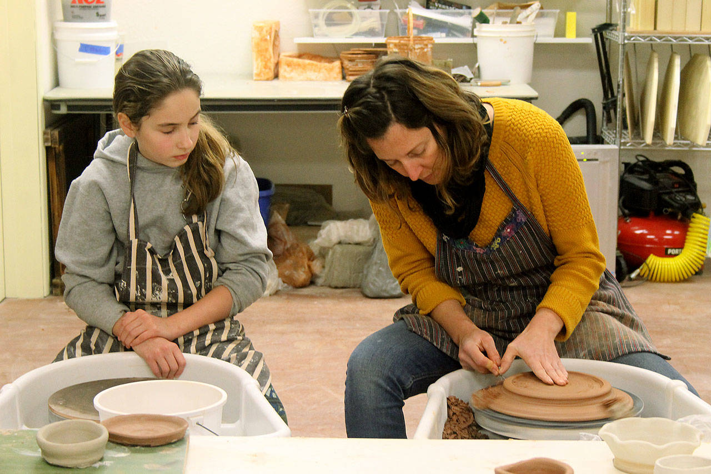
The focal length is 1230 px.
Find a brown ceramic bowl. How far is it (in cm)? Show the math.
Pixel: (535, 467)
Endpoints: (494, 468), (571, 468)
Size in the image = 571 - 494 = 77 px
Physical size ≈ 11.9 cm
Depth = focal length * physical size / size in the image = 1230 * 11.9 / 77 = 190.1 cm
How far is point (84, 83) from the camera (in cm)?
466.9
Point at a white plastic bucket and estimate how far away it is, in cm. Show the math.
Pixel: (166, 402)
Endpoints: (95, 397), (222, 406)
Size in the image = sqrt((222 - 95)^2 + (406 - 397)^2) = 127 px
Physical size ≈ 23.3 cm
Depth = focal length * physical size / size in the image = 1230 * 23.3 / 127 = 225.7 cm
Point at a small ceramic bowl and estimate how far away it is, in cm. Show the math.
Pixel: (73, 443)
Endpoints: (37, 443), (107, 440)
Size in the image = sqrt((107 - 37)^2 + (443 - 440)^2) = 70 px
Physical size ≈ 10.7 cm
Depth = focal length * physical size / size in the image = 1230 * 10.7 / 70 = 188.0 cm
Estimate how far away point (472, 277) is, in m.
2.686
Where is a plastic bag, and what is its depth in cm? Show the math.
Pixel: (289, 253)
Endpoints: (271, 213), (304, 286)
Size in the image = sqrt((304 - 271)^2 + (286 - 213)^2) = 80 px
Physical size ≈ 32.3 cm
Depth = focal length * physical size / size in the image = 1230 * 32.3 / 80 = 496.6 cm
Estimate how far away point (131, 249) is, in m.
2.622
